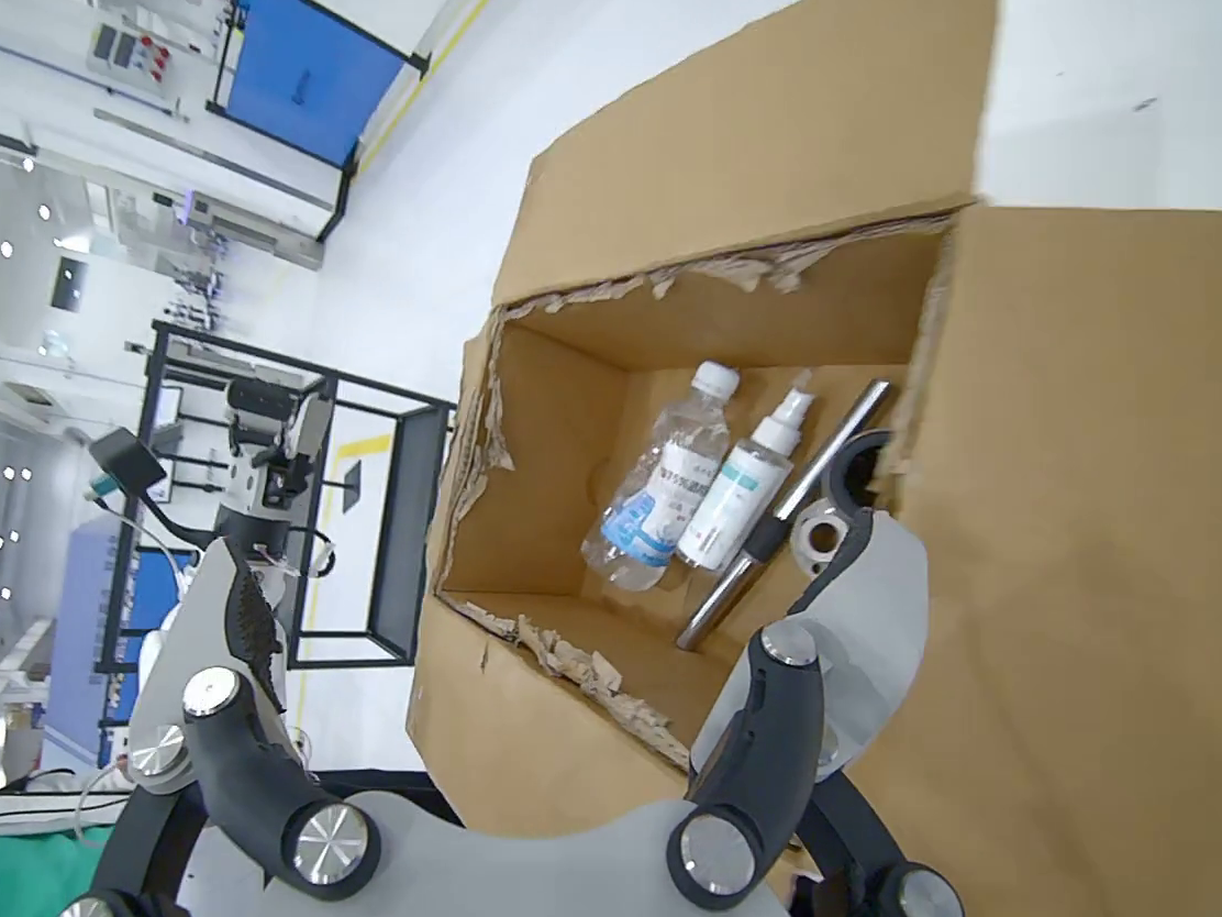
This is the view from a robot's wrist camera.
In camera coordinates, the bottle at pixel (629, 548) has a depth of 39.9cm.
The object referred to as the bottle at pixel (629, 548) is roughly 18.6cm long.
